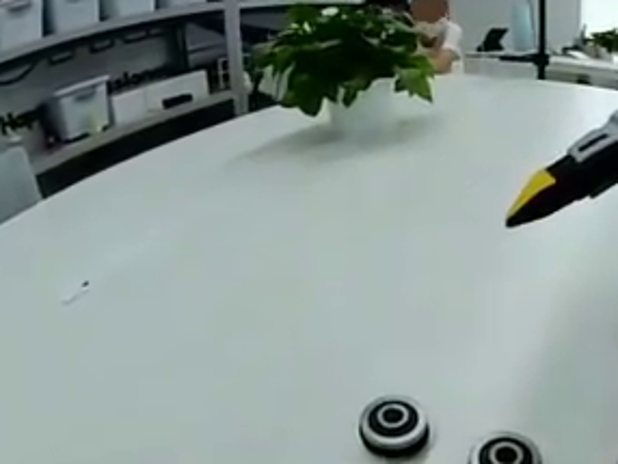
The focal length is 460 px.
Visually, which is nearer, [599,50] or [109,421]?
[109,421]

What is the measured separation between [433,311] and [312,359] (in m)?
0.12

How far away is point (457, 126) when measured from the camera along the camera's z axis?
990 mm

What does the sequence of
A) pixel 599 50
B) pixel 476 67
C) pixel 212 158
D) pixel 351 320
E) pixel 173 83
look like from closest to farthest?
1. pixel 351 320
2. pixel 212 158
3. pixel 476 67
4. pixel 173 83
5. pixel 599 50

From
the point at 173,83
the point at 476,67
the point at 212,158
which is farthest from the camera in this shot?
the point at 173,83

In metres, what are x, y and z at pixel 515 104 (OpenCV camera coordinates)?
(0.563, -0.380, 1.179)

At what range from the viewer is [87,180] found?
1.10 metres

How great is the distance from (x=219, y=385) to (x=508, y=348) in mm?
233

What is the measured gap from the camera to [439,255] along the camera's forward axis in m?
0.47

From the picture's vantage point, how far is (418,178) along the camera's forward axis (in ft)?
2.28

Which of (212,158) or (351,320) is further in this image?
(212,158)

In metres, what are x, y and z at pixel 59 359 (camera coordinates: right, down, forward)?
(-0.274, 0.118, 0.422)

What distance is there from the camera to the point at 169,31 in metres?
2.88

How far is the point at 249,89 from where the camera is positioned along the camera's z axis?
278.4 centimetres

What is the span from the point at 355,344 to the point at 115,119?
8.127 feet

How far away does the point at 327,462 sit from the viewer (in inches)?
10.40

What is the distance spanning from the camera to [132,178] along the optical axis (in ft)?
3.27

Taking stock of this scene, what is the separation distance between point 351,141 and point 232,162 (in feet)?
0.82

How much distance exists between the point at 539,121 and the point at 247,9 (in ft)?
8.07

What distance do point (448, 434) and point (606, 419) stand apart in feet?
0.36

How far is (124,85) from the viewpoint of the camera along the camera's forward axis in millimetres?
2699

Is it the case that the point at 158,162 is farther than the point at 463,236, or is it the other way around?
the point at 158,162

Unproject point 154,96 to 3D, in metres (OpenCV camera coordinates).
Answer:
(-0.961, -0.809, 2.568)
